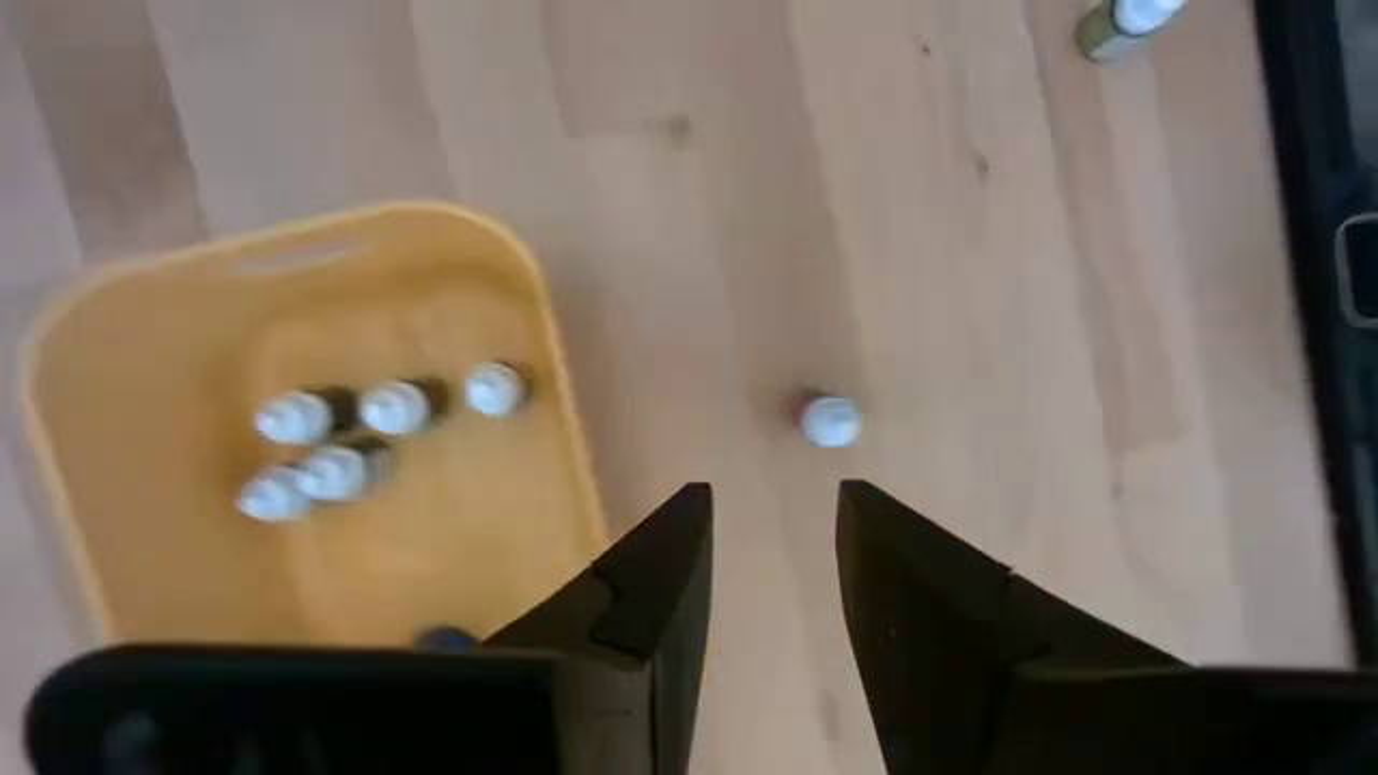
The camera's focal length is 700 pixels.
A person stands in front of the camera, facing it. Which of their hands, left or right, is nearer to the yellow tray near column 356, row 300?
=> Right.
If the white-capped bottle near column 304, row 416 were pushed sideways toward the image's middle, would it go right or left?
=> Right.
